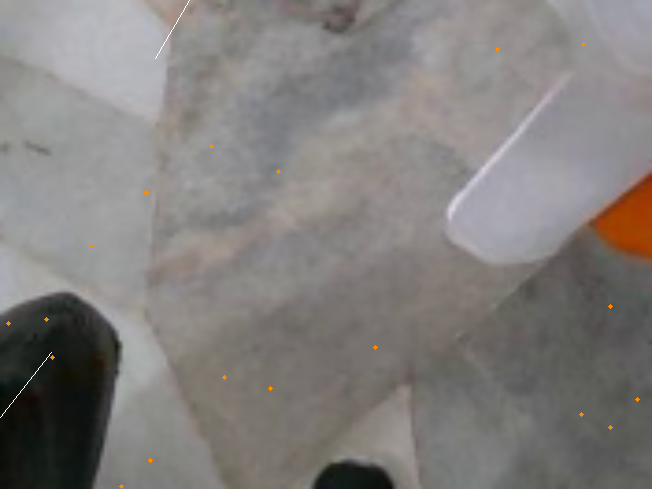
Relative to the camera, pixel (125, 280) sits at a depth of 66.2 cm.
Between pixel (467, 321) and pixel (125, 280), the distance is 25.6 cm.
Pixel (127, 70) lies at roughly 67.7 cm from the camera.
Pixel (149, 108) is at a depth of 67.3 cm.
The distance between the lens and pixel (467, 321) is 64.7 cm.
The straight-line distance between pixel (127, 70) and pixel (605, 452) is 45.1 cm.
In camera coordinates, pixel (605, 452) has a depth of 63.2 cm.
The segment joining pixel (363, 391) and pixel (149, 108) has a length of 26.5 cm.
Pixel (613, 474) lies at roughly 62.9 cm from the camera.
